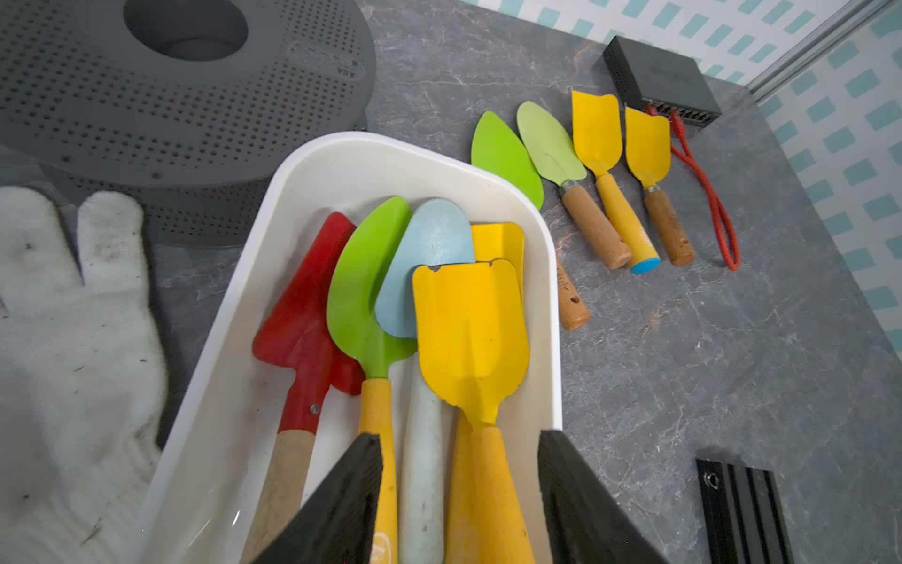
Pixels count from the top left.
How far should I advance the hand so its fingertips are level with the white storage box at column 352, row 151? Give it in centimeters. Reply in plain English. Around 12.4 centimeters to go.
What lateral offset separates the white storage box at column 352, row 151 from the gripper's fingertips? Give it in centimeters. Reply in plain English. That's 5.8 centimeters left.
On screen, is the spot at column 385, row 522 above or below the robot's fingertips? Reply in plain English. In the 2D image, the spot at column 385, row 522 is below the robot's fingertips.
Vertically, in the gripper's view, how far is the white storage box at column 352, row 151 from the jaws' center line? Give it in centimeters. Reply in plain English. A correction of 6.5 centimeters up.
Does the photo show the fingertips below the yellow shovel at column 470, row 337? Yes.
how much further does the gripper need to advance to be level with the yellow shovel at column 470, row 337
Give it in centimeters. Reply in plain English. 9.2 centimeters.
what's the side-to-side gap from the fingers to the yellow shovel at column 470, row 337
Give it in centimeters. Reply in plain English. It's 0.9 centimeters right.
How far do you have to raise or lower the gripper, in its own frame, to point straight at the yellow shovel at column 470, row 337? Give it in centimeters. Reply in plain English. You'd move 3.1 centimeters down.
